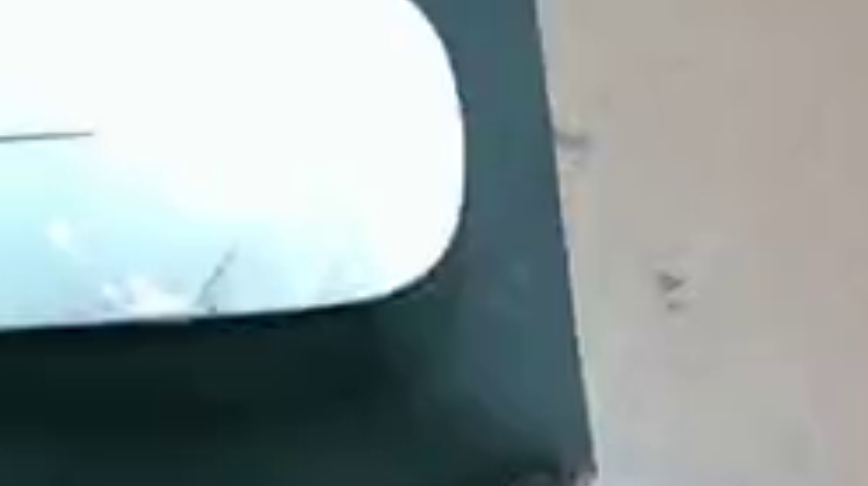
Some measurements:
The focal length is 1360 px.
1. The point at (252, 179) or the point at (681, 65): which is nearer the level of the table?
the point at (681, 65)
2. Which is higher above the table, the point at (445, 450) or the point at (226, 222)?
the point at (226, 222)
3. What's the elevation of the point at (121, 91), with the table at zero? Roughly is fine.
0.03 meters
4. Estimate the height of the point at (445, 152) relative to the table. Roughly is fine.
0.02 meters
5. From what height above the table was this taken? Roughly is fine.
0.24 meters
